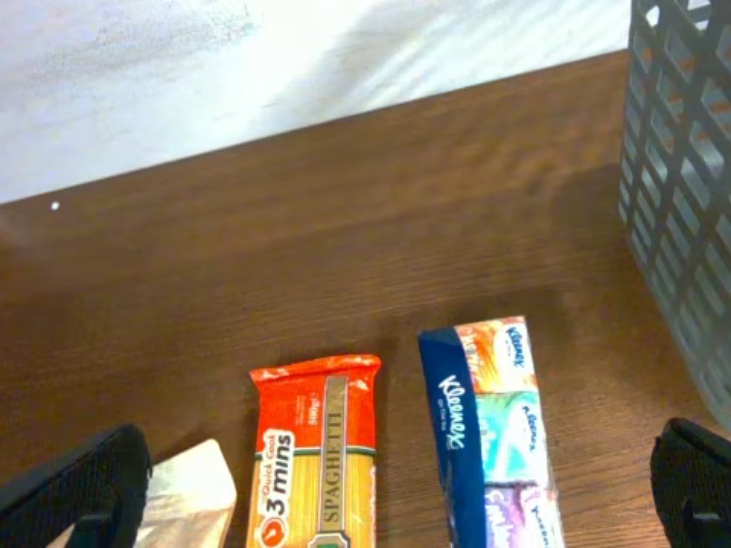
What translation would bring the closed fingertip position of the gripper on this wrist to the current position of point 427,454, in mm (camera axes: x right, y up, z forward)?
(35, -95, 254)

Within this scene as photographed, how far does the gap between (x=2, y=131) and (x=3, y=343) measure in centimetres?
21.8

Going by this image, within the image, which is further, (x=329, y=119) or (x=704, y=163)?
(x=329, y=119)

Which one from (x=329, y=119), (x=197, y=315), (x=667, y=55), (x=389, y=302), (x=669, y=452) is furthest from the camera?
(x=329, y=119)

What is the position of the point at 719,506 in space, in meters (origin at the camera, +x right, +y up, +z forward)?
(0.057, -0.038, 0.074)

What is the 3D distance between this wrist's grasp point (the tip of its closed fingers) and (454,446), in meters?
0.205

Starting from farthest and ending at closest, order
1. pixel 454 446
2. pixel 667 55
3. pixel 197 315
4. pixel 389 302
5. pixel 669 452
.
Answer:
pixel 197 315
pixel 389 302
pixel 454 446
pixel 667 55
pixel 669 452

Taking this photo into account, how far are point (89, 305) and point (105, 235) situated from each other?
0.086 meters

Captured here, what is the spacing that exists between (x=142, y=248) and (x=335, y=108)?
0.249 meters

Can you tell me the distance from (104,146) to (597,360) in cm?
54.5

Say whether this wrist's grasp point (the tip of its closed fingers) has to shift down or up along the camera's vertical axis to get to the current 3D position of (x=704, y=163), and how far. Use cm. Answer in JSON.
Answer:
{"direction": "up", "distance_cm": 8.6}

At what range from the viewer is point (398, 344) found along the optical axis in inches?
15.65

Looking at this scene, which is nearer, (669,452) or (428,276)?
(669,452)

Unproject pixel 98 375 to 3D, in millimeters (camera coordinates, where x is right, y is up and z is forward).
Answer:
(-237, -91, 466)

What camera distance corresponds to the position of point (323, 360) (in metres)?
0.381

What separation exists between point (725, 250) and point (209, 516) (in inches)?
14.12

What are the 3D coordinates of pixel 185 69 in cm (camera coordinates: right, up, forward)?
(-17.3, 19.8, 49.6)

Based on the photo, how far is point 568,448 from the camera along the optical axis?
12.71 inches

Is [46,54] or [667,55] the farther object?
[46,54]

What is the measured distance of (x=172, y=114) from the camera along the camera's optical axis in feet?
1.767

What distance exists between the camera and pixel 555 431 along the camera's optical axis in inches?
13.05

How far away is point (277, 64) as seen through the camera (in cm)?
49.5

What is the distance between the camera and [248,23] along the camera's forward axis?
460mm

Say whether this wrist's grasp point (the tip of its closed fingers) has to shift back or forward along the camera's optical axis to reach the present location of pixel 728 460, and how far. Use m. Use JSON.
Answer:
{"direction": "back", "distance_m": 0.024}

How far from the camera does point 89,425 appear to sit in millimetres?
441

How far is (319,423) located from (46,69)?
1.380ft

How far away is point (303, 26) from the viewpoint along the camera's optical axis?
0.464 metres
